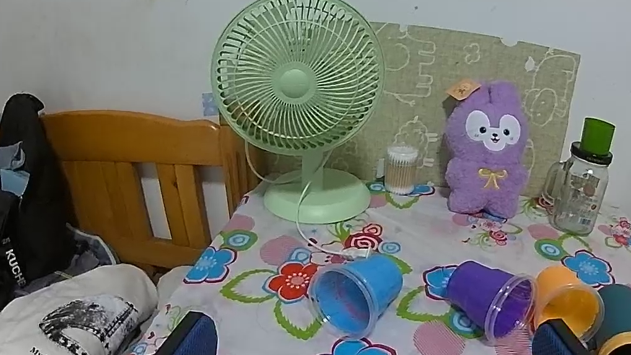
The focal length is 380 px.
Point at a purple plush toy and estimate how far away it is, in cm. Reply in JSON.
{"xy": [485, 152], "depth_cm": 57.8}
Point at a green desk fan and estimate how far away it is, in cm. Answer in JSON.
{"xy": [301, 101], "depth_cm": 44.1}
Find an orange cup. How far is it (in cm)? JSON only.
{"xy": [566, 301], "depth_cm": 37.9}
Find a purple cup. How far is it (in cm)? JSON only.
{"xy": [488, 298], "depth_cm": 34.9}
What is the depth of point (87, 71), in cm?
63.3
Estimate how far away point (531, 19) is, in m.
0.56
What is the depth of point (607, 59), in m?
0.58
